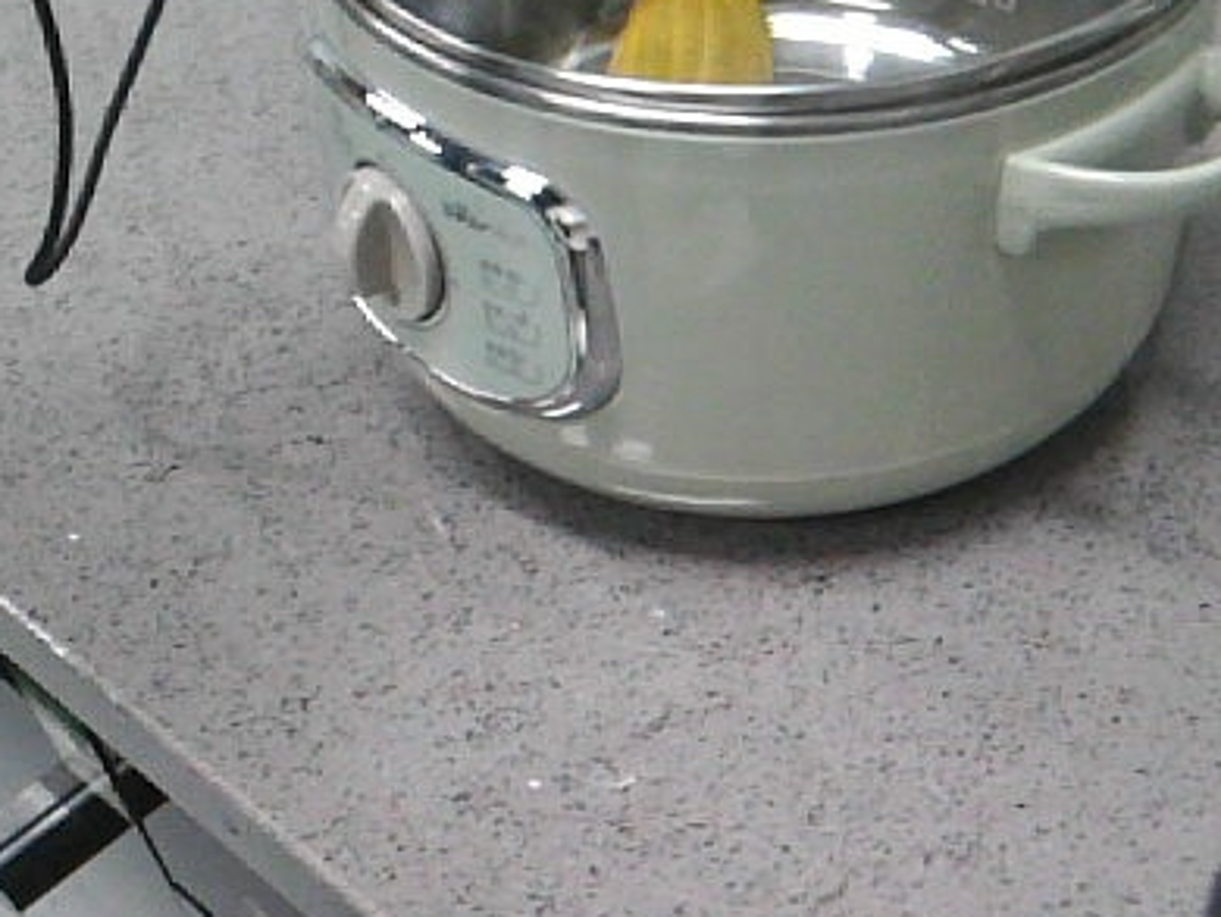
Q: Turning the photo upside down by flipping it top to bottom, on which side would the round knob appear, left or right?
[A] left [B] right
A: A
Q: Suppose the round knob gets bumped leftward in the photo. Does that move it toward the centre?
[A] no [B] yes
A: A
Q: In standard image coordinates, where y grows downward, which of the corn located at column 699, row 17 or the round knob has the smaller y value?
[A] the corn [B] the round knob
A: A
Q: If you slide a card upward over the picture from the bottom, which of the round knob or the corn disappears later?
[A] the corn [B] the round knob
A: A
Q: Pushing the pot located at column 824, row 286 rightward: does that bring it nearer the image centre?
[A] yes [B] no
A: B
